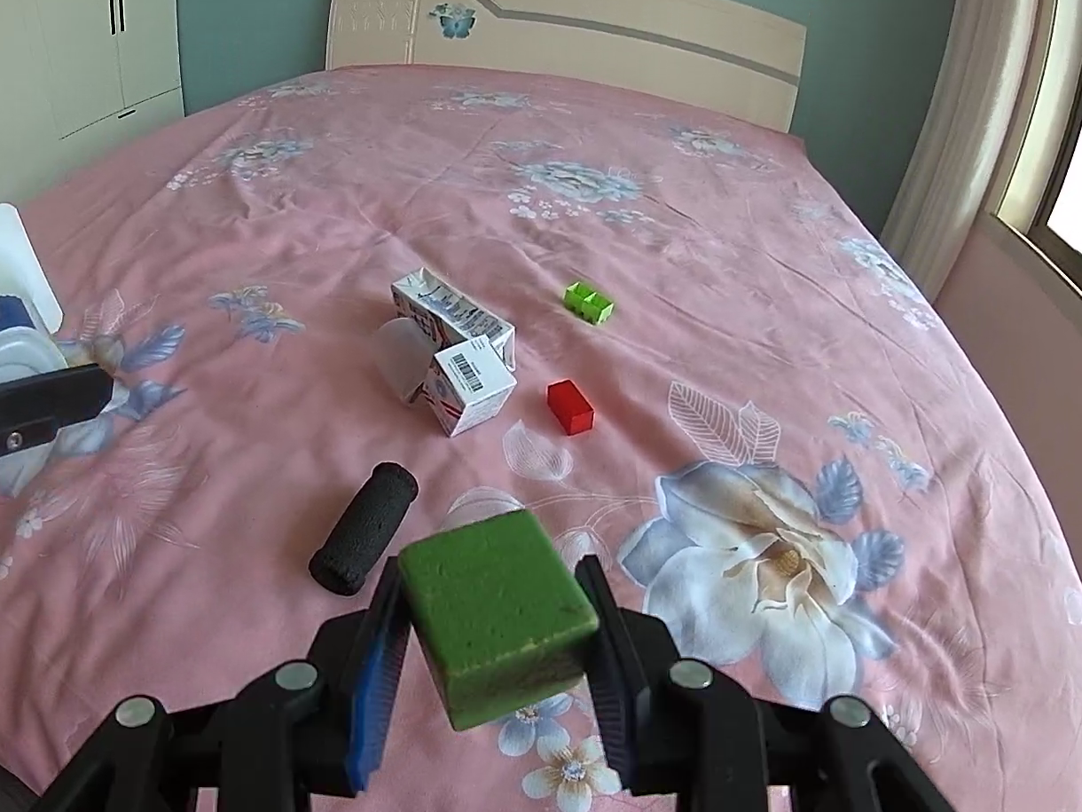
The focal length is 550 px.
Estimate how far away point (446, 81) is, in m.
1.481
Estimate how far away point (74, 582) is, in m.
0.267
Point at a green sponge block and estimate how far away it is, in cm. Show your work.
Location: (504, 623)
Opposite edges: (421, 644), (577, 584)
Span in pixels = √((577 − 421)² + (644 − 584)²) = 167 px
Physical span ≈ 2.9 cm
Distance = focal length × physical span ÷ span in pixels = 550 × 2.9 ÷ 167 = 9.6 cm
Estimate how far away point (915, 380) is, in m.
0.518
